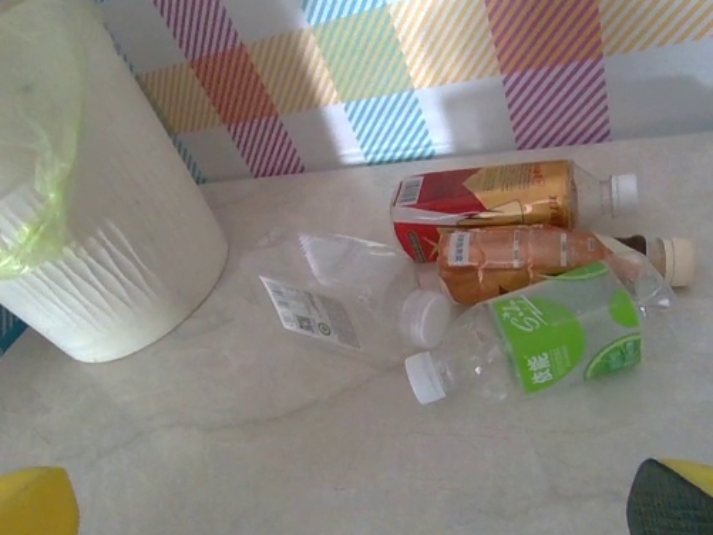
> What's the spatial distance between the point at (x=162, y=244) and the point at (x=242, y=296)? [meters]
The actual distance between the point at (x=162, y=244) and the point at (x=242, y=296) is close to 0.093 m.
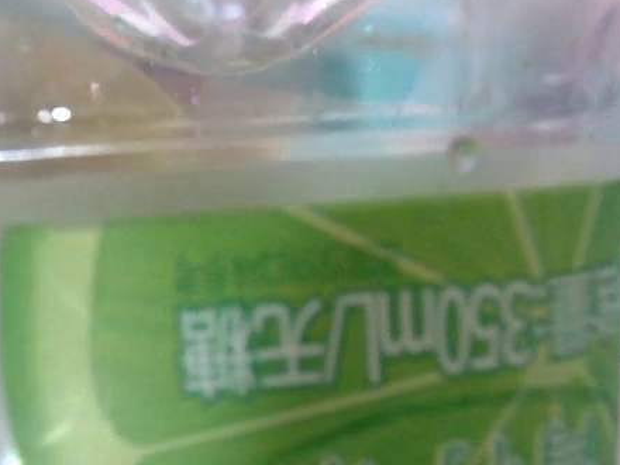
> What's the spatial distance between the point at (x=0, y=138) and the point at (x=2, y=166)? [meters]
The actual distance between the point at (x=0, y=138) and the point at (x=2, y=166) is close to 0.012 m.
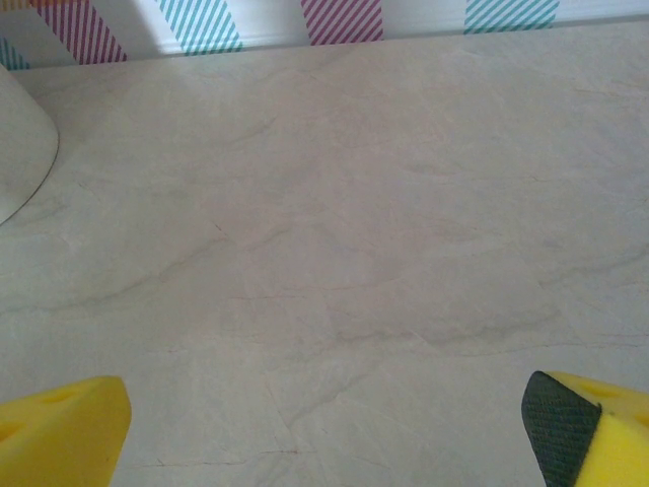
> What's the spatial distance between the point at (x=385, y=444) and the point at (x=367, y=384)? [meters]
The actual distance between the point at (x=385, y=444) and the point at (x=367, y=384) is close to 0.039 m.
